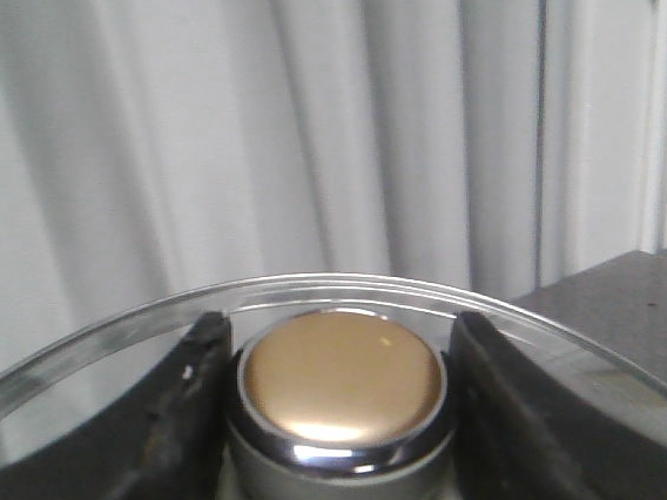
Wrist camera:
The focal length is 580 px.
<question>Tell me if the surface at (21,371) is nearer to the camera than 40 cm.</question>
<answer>yes</answer>
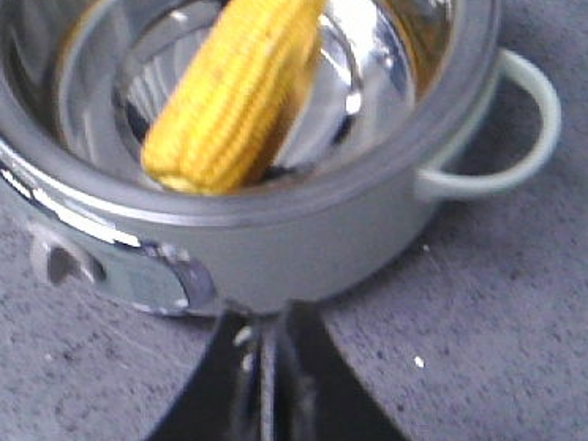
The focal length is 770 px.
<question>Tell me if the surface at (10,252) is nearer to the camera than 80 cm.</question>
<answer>yes</answer>
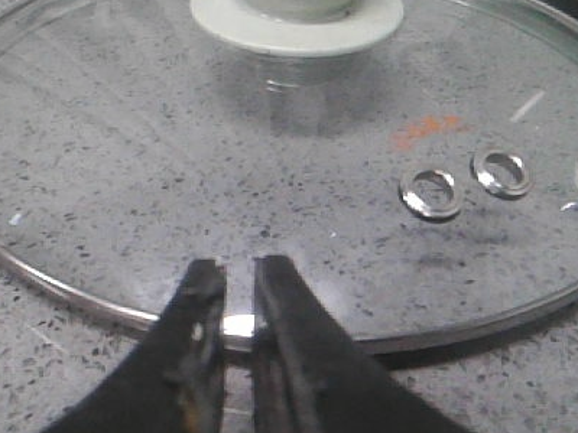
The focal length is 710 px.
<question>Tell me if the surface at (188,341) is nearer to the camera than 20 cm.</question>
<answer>yes</answer>
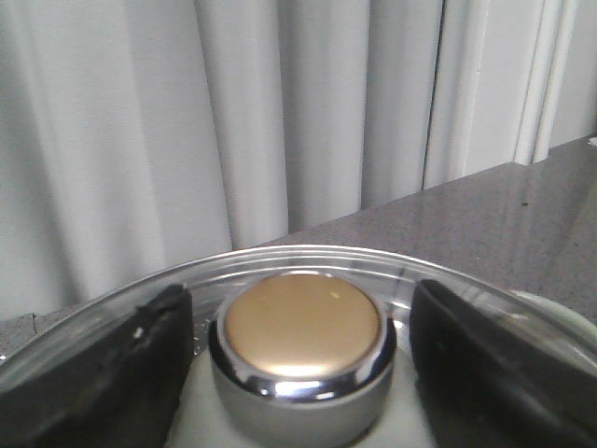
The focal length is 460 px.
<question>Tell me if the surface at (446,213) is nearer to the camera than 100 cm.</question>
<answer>yes</answer>
